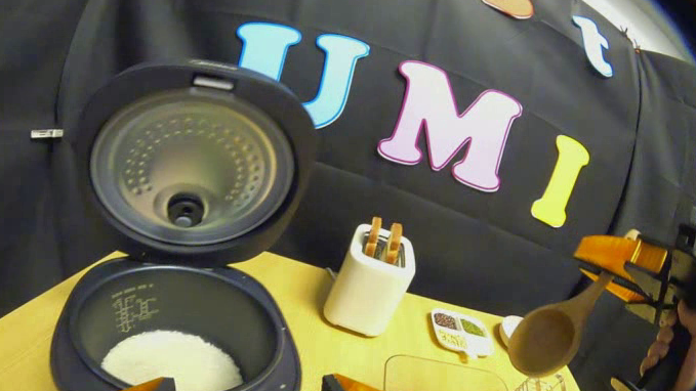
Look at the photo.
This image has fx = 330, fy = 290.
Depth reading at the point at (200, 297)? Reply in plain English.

Around 0.346 meters.

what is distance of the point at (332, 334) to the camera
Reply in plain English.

0.544 meters.

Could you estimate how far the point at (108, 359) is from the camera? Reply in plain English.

I'd say 0.243 meters.

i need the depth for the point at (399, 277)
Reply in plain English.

0.536 meters.

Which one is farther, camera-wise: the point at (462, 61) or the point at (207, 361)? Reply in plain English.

The farther one is the point at (462, 61).

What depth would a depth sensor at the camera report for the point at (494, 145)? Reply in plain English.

I'd say 0.801 meters.

